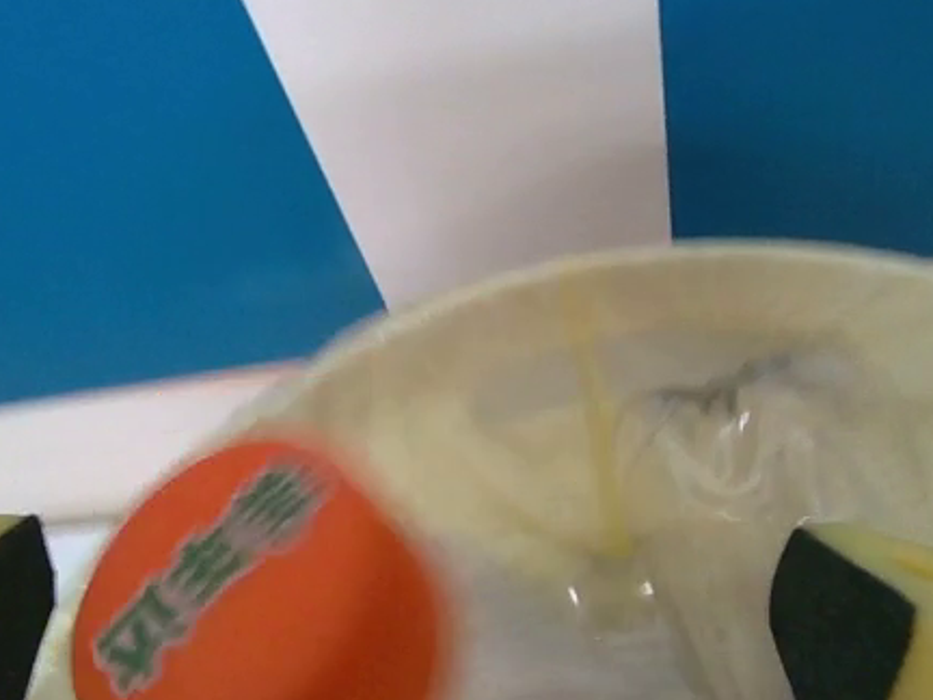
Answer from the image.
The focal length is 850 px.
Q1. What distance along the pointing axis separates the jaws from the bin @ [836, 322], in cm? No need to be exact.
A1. About 9 cm, forward only.

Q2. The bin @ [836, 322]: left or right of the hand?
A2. Right for the bin @ [836, 322].

